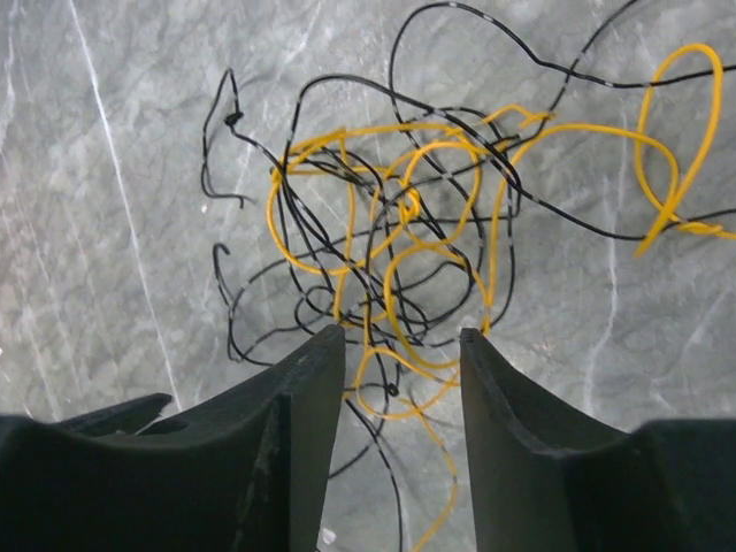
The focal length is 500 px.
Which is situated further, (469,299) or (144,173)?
(144,173)

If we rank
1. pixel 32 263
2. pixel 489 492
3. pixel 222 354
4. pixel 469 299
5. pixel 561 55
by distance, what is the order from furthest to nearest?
pixel 32 263
pixel 222 354
pixel 469 299
pixel 561 55
pixel 489 492

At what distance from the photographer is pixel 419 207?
0.200 metres

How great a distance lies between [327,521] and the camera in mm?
267

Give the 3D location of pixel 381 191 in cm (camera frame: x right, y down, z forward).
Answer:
(0.6, -3.5, 20.5)

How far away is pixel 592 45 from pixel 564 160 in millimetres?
39

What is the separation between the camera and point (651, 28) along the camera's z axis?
0.500 ft

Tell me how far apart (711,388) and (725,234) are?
0.058 meters

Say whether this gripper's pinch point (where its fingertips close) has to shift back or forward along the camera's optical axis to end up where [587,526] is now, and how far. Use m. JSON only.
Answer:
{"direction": "back", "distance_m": 0.105}

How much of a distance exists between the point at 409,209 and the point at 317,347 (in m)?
0.096

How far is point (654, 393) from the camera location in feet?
0.594

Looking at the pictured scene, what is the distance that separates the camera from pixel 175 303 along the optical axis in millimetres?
270

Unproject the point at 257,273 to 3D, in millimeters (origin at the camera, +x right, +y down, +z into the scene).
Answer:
(-52, -1, 243)

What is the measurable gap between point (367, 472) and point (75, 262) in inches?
7.75

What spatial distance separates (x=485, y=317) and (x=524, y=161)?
64 millimetres

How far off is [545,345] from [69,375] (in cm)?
28.3

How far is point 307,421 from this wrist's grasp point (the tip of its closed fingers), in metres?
0.053

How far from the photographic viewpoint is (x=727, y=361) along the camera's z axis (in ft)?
0.550

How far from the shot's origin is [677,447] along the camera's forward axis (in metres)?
0.030

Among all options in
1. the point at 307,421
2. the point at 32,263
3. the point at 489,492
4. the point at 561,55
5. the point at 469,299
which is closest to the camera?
the point at 489,492

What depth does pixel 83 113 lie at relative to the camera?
26.1cm

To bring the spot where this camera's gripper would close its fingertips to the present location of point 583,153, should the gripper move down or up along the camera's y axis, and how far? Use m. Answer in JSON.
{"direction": "up", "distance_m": 0.062}

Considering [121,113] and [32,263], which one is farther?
[32,263]

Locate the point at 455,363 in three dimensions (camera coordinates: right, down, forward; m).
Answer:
(0.038, 0.038, 0.212)

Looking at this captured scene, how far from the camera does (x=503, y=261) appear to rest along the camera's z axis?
193 mm

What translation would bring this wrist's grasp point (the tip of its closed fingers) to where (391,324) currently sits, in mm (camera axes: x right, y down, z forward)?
(1, 3, 69)

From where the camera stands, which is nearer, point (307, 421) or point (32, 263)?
point (307, 421)
